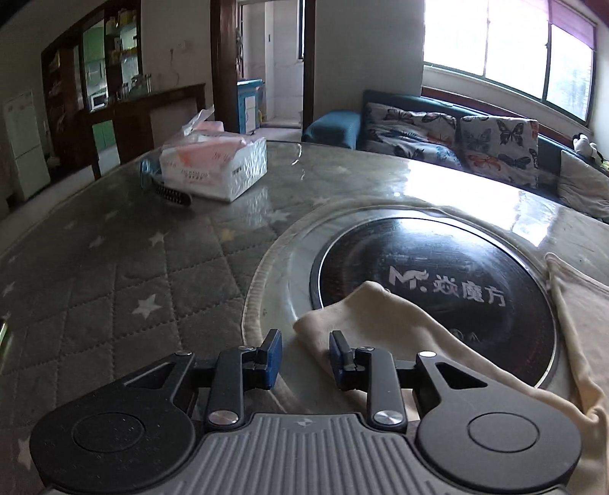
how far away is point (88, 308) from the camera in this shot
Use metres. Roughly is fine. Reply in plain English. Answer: Estimated at 0.2 m.
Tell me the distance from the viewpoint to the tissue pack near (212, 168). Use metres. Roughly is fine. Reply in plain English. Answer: I'd say 0.3 m.
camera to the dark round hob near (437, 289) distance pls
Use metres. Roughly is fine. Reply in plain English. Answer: Roughly 0.2 m.
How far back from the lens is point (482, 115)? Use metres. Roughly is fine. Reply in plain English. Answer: About 1.4 m.
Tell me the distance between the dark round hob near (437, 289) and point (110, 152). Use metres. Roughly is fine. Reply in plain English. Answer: It comes to 3.9 m.
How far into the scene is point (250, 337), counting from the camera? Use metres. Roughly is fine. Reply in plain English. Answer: 0.2 m or so.
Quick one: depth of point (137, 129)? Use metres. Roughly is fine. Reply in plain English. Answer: Point (137, 129) sits about 1.8 m away.
